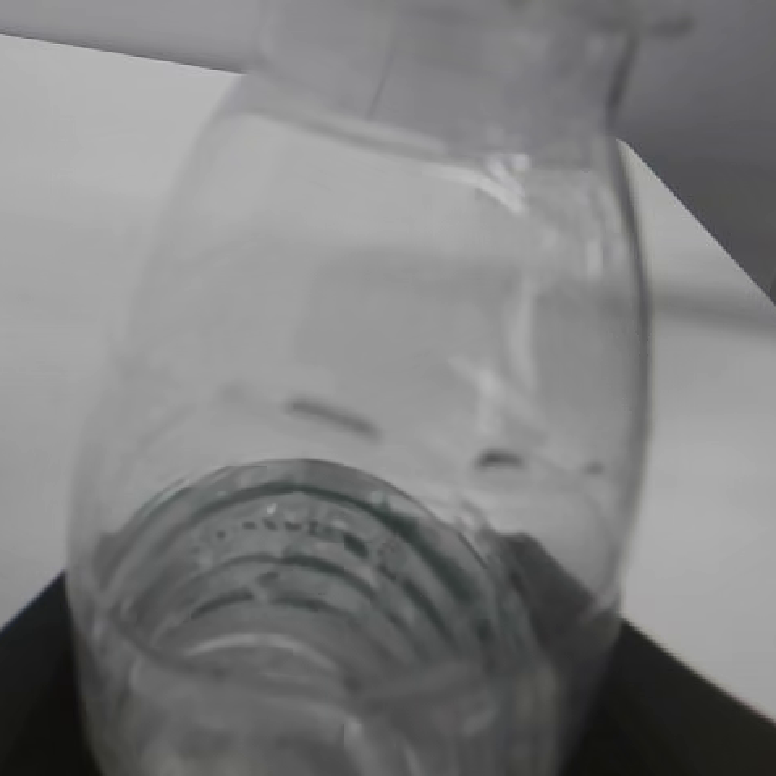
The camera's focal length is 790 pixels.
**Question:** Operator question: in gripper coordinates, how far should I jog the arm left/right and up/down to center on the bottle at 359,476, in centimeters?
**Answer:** right: 1.7 / down: 4.4

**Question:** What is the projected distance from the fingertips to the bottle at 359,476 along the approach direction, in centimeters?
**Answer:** 11.5

